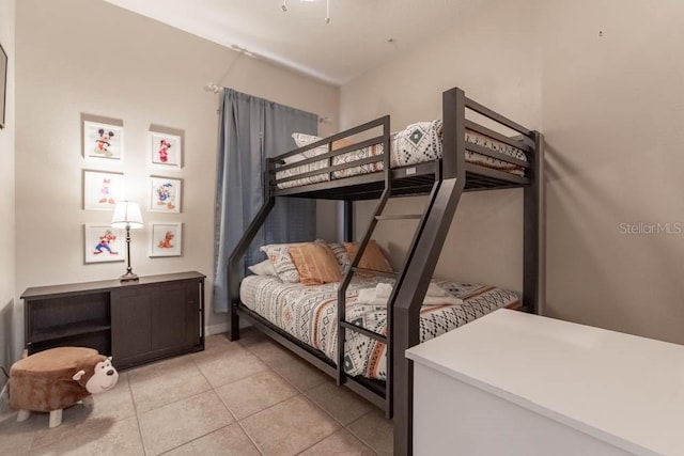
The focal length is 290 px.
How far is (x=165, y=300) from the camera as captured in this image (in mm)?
2359

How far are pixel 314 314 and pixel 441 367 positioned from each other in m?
1.06

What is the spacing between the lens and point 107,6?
241 centimetres

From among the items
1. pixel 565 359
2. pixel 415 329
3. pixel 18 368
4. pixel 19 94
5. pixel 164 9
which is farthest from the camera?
pixel 164 9

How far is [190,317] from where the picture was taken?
2.48 meters

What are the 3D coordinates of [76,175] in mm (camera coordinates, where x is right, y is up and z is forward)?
(-2066, 407, 2275)

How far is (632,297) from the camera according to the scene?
1791 millimetres

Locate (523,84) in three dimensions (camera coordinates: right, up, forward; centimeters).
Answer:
(138, 109, 222)

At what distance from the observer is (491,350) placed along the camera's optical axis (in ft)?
3.28

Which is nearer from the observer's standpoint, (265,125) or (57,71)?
(57,71)

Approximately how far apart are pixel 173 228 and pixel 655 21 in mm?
3706

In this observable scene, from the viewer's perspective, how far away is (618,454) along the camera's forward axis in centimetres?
60

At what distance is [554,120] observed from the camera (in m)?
2.08

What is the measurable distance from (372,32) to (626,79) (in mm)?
1994

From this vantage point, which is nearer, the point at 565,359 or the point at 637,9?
the point at 565,359

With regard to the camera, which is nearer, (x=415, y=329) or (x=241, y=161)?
(x=415, y=329)

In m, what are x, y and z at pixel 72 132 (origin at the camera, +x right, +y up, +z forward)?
(-2.08, 0.73, 2.26)

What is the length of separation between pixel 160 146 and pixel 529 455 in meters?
3.11

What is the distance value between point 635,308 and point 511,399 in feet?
5.60

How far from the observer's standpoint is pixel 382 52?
10.2ft

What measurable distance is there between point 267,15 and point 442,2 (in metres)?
1.47

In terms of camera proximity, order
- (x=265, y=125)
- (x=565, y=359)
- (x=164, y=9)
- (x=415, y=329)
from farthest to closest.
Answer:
1. (x=265, y=125)
2. (x=164, y=9)
3. (x=415, y=329)
4. (x=565, y=359)

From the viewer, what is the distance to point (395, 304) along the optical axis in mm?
1222
